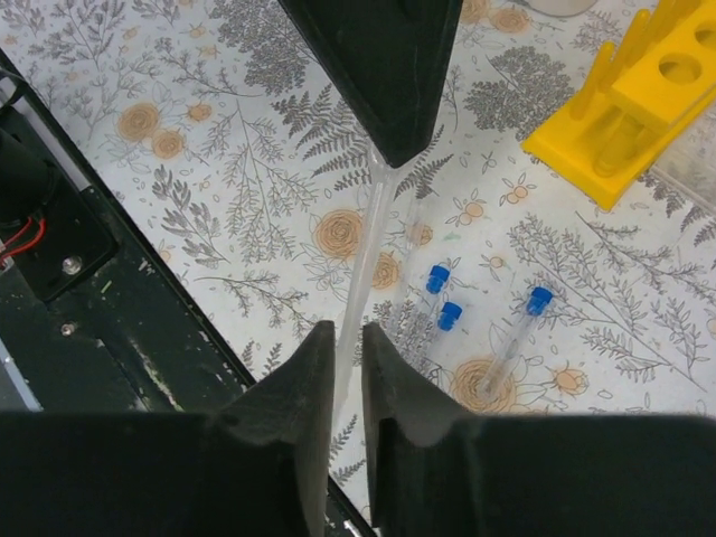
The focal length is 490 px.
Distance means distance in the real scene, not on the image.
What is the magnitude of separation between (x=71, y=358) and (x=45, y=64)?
0.301 meters

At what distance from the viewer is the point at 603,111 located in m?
0.357

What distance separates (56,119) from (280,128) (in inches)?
8.39

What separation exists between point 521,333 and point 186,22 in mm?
411

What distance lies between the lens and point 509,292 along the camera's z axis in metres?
0.332

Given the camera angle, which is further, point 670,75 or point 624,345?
point 624,345

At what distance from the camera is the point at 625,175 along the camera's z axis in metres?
0.337

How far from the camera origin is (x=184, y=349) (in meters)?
0.343

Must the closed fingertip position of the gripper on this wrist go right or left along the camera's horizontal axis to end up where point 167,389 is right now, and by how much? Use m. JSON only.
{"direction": "left", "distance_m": 0.130}

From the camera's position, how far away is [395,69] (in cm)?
12.0

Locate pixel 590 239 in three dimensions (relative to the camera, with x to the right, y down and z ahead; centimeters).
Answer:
(16.2, -2.0, 33.9)

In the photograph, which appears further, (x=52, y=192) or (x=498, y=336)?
(x=52, y=192)

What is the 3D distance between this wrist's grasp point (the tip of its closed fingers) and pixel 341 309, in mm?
194

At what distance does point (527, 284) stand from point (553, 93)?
16.3cm

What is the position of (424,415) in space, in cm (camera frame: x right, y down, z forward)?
(1.0, 2.3, 7.6)

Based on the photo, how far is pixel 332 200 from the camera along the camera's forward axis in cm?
37.2

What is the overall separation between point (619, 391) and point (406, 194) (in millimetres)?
195

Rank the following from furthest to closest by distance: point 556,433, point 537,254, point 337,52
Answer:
point 537,254
point 337,52
point 556,433

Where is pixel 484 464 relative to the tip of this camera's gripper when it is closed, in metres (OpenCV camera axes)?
(0.013, -0.006, -0.114)

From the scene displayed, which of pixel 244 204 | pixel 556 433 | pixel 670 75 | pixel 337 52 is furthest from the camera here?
pixel 244 204

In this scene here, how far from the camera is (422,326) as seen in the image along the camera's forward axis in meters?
0.331

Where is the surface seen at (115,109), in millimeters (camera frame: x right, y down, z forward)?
(-218, -143, 430)

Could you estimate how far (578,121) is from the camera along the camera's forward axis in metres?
0.356

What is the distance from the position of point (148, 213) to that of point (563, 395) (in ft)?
1.097

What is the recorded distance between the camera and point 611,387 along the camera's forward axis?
11.97 inches

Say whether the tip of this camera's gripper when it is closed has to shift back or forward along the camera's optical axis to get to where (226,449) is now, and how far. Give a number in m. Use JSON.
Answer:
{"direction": "back", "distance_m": 0.108}

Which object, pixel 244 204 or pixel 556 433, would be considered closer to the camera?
pixel 556 433
